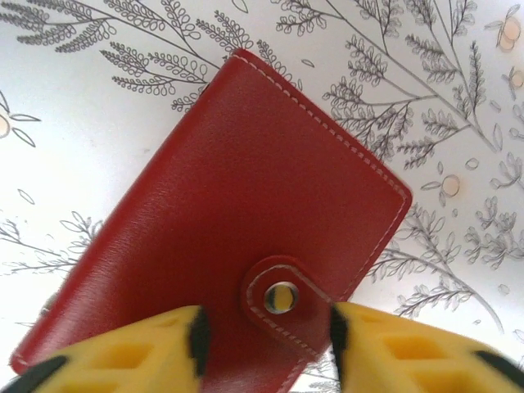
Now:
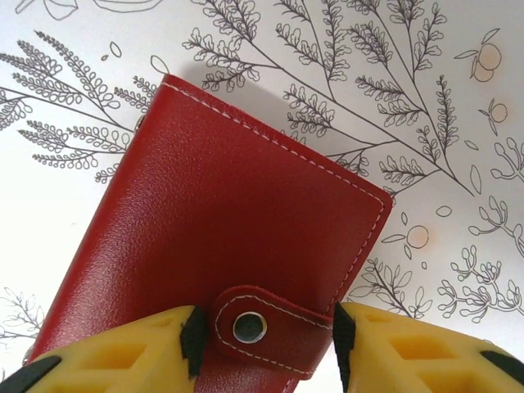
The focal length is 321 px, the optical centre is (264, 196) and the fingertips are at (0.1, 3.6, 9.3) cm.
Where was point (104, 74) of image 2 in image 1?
[187, 5]
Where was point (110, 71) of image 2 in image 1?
[193, 3]
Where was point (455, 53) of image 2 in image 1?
[486, 22]
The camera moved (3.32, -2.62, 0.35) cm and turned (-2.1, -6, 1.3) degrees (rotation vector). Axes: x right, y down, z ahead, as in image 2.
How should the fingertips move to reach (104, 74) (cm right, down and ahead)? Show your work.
Same point in image 1: (187, 5)
Lens distortion: small
Corrected for the turn = (187, 5) rotated by (2.1, 6, -1.3) degrees = (216, -6)
Shift in x = 216 − 104 = 112 px
Pixels from centre = 216 − 264 = -48 px
Depth = (focal length × move right − pixels from centre × move ahead) ÷ shift = (321 × 3.32 − (-48) × 0.35) ÷ 112 = (1065.72 − (-16.8)) ÷ 112 = 1082.52 ÷ 112 = 9.7 cm
Right of the camera = (x − centre x) × depth ÷ focal length = (104 − 264) × 9.7 ÷ 321 = -4.8 cm
Down from the camera = (y − centre y) × depth ÷ focal length = (74 − 196) × 9.7 ÷ 321 = -3.7 cm
Offset = (right, down, depth) − fingertips = (-4.8, -3.7, 9.7) − (0.1, 3.6, 9.3) = (-4.9, -7.3, 0.4) cm
Would the fingertips close on that exact spot? no
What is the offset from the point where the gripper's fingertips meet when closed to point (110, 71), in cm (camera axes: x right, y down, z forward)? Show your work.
Same point in image 1: (193, 3)
Lens distortion: small
Corrected for the turn = (193, 3) rotated by (2.1, 6, -1.3) degrees = (222, -8)
Shift in x = 222 − 110 = 112 px
Pixels from centre = 222 − 264 = -42 px
Depth = (focal length × move right − pixels from centre × move ahead) ÷ shift = (321 × 3.32 − (-42) × 0.35) ÷ 112 = (1065.72 − (-14.7)) ÷ 112 = 1080.42 ÷ 112 = 9.6 cm
Right of the camera = (x − centre x) × depth ÷ focal length = (110 − 264) × 9.6 ÷ 321 = -4.6 cm
Down from the camera = (y − centre y) × depth ÷ focal length = (71 − 196) × 9.6 ÷ 321 = -3.7 cm
Offset = (right, down, depth) − fingertips = (-4.6, -3.7, 9.6) − (0.1, 3.6, 9.3) = (-4.7, -7.3, 0.3) cm
Would the fingertips close on that exact spot? no
